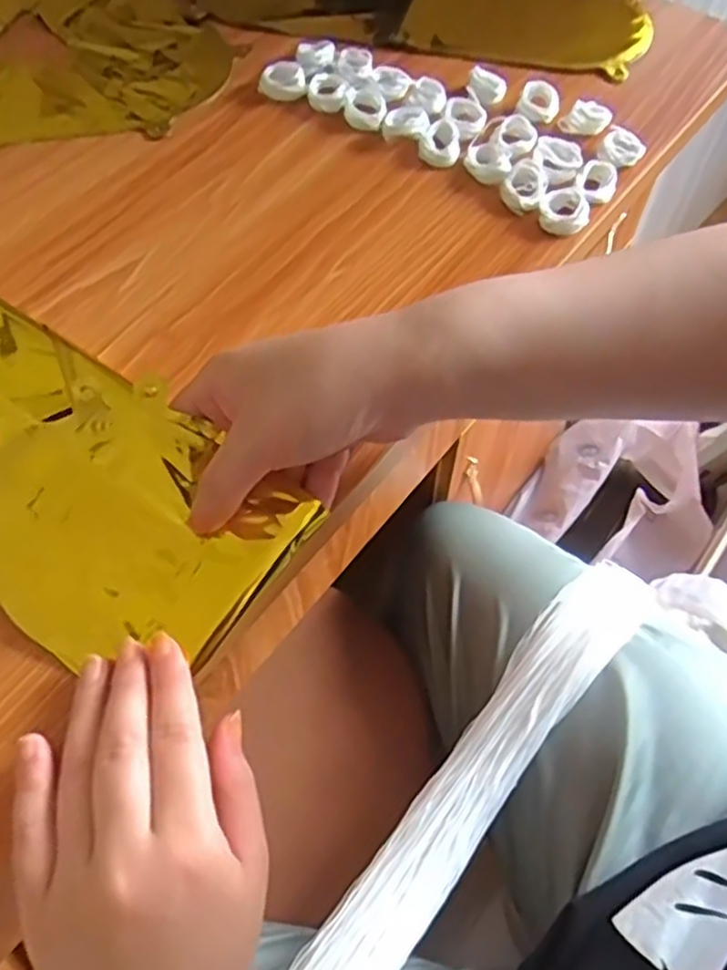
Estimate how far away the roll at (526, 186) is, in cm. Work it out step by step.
Edges: (539, 166), (510, 210)
Actual size ≈ 3.3 cm
Size in pixels = √((539 - 510)² + (210 - 166)²) = 53 px
Focal length ≈ 720 px
Distance from the camera = focal length × actual size / size in pixels = 720 × 3.3 / 53 = 44.8 cm
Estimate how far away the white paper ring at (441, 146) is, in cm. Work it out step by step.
Edges: (441, 118), (441, 168)
Actual size ≈ 3.3 cm
Size in pixels = 168 - 118 = 50 px
Distance from the camera = focal length × actual size / size in pixels = 720 × 3.3 / 50 = 47.5 cm
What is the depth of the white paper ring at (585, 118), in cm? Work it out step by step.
Edges: (559, 120), (612, 119)
Actual size ≈ 3.5 cm
Size in pixels = √((612 - 559)² + (120 - 119)²) = 53 px
Distance from the camera = focal length × actual size / size in pixels = 720 × 3.5 / 53 = 47.5 cm
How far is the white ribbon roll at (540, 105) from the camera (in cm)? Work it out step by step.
Edges: (537, 79), (537, 123)
Actual size ≈ 3.0 cm
Size in pixels = 123 - 79 = 44 px
Distance from the camera = focal length × actual size / size in pixels = 720 × 3.0 / 44 = 49.1 cm
